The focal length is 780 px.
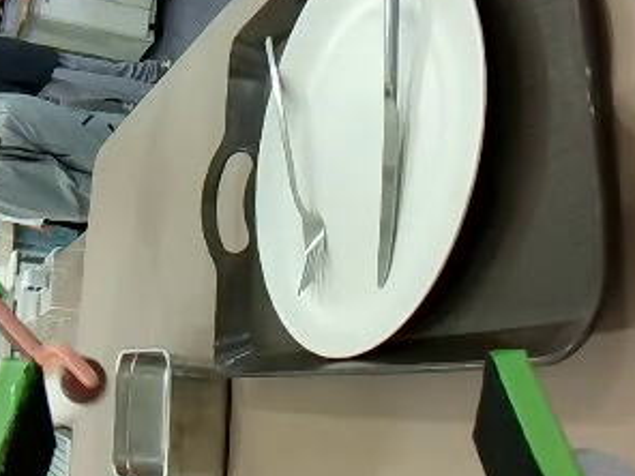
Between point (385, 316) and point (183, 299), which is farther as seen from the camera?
point (183, 299)

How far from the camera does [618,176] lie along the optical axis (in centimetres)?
30.3

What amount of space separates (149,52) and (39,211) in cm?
296.5

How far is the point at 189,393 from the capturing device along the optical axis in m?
0.608

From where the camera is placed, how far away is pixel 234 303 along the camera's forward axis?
0.621 m

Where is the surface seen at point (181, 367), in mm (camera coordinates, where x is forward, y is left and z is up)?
(610, 108, -105)

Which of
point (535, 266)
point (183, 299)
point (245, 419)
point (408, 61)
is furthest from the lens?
point (183, 299)

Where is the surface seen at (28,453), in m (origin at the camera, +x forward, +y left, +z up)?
(0.123, 0.048, -0.037)

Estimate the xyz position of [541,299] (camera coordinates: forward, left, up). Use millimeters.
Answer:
(333, -99, -28)

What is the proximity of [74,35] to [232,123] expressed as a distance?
4165 millimetres

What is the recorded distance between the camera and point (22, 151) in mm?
1862

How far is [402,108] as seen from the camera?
16.63 inches

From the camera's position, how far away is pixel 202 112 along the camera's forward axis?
0.789 metres

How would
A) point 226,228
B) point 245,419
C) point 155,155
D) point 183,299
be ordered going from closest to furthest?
point 245,419 → point 226,228 → point 183,299 → point 155,155

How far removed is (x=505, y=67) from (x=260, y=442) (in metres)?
0.344

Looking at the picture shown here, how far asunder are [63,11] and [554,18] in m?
4.455

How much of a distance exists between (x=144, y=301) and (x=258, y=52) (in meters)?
0.387

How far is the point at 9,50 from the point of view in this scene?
13.422 ft

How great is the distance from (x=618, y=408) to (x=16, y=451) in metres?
0.243

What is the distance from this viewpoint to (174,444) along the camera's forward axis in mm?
594

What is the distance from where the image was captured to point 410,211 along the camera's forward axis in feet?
1.341

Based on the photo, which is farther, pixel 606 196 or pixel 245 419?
pixel 245 419
